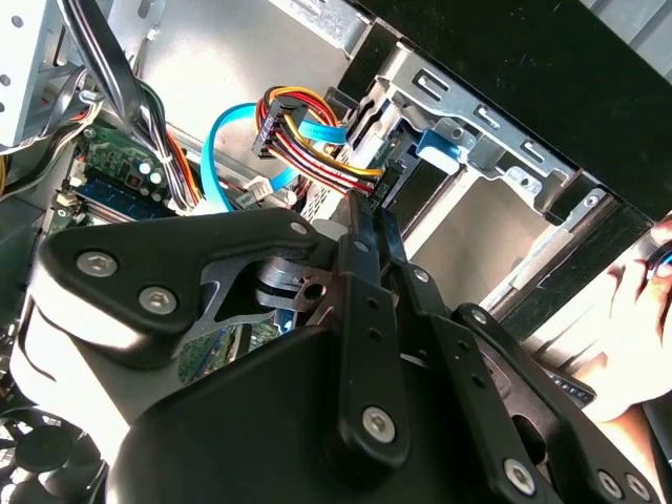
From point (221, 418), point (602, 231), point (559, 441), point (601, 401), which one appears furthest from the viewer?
point (601, 401)

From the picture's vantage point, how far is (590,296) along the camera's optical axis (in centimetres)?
39.3

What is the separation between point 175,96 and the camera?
294 mm

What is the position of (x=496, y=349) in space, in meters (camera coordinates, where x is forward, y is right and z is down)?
(0.106, 0.041, 0.026)

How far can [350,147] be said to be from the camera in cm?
20.2

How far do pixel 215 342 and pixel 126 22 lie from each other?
256mm

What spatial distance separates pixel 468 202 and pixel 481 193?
0.01 m

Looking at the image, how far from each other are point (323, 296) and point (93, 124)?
25.7 cm

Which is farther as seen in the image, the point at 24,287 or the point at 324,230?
the point at 24,287

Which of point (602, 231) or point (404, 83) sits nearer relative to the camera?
point (404, 83)

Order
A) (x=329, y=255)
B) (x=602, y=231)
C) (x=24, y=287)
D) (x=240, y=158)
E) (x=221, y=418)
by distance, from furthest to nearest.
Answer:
1. (x=24, y=287)
2. (x=240, y=158)
3. (x=602, y=231)
4. (x=329, y=255)
5. (x=221, y=418)

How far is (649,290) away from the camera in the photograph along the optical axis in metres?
0.35

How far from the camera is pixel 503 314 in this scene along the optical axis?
17.8 centimetres

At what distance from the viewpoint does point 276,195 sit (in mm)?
273

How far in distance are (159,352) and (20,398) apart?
0.37 meters

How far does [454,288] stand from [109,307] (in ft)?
0.68

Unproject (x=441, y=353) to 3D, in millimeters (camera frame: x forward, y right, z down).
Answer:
(89, 23, 22)

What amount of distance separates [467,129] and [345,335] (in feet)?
0.34

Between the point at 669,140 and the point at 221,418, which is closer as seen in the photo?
the point at 221,418

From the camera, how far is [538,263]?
0.17 m

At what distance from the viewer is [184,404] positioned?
0.200 ft

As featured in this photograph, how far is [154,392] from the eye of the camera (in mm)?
68

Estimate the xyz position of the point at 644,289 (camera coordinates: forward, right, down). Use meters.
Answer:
(0.362, 0.272, 0.035)
